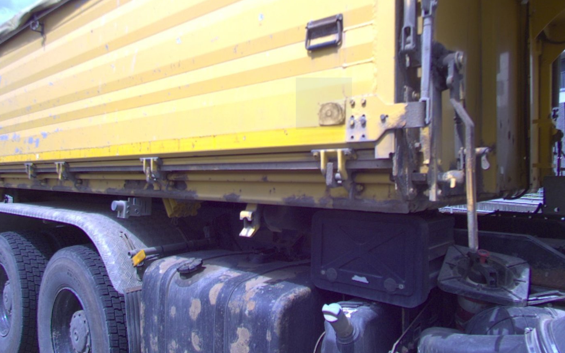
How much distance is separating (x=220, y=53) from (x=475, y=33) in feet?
3.42

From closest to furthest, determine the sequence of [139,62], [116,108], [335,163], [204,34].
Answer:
[335,163], [204,34], [139,62], [116,108]

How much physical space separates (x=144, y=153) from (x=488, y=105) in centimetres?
145

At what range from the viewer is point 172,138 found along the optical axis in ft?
6.17

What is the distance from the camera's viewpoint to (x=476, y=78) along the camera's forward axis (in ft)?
4.12

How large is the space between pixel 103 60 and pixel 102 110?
0.22 meters

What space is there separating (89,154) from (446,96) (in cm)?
194

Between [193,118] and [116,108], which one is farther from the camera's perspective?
[193,118]

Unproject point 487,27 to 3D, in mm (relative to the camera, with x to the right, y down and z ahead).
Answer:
(620, -440, 1252)

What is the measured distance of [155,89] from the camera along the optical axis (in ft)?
6.35

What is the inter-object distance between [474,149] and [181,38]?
110cm

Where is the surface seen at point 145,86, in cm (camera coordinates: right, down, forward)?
(-68, -43, 199)

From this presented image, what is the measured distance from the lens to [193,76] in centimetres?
190

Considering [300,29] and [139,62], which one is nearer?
[300,29]

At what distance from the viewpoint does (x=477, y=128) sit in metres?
1.24

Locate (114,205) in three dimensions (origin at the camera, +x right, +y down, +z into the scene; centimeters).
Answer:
(-114, 19, 273)

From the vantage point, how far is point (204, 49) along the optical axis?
1833mm

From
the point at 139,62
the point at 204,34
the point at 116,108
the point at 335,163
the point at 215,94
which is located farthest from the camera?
the point at 215,94

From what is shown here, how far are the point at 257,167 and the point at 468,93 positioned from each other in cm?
73

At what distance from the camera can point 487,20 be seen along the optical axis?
1.25 metres

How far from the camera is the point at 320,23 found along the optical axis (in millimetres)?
1213

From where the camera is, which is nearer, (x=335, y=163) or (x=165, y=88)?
(x=335, y=163)

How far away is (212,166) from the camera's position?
5.01ft
